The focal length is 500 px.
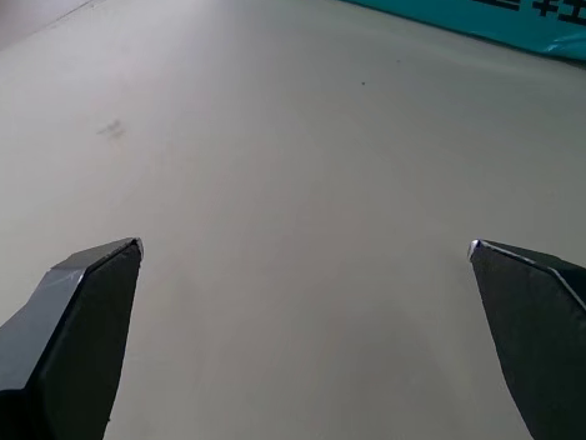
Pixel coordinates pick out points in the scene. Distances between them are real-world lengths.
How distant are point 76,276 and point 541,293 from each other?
7.3 cm

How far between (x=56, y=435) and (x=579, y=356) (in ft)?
0.235

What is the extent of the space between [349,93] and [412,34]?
0.039 metres

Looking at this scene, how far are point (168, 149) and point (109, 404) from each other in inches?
4.42

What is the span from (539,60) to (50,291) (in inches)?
6.58

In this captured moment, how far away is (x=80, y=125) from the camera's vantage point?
0.638 ft

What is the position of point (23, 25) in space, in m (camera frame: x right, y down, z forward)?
(-0.149, -0.108, 0.264)

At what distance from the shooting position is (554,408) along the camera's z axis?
0.075m

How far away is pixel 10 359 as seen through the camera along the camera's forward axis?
5.9 cm

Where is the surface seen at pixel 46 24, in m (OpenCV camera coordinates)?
(-0.133, -0.106, 0.259)

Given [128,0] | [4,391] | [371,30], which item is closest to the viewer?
[4,391]

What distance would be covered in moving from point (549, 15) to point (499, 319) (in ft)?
0.374

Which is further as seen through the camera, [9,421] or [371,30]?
[371,30]

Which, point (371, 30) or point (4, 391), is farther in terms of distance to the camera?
point (371, 30)

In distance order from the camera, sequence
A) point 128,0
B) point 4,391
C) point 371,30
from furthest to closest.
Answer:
point 128,0, point 371,30, point 4,391

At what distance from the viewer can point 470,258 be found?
9.9cm

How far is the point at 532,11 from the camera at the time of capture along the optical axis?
162 mm

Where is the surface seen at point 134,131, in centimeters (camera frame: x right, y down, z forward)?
(-6.1, -3.4, 18.6)

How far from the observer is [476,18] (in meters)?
0.177

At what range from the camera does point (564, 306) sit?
7.4 centimetres

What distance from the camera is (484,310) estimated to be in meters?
0.095

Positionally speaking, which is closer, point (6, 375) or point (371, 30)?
point (6, 375)

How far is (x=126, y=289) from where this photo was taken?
0.092 metres
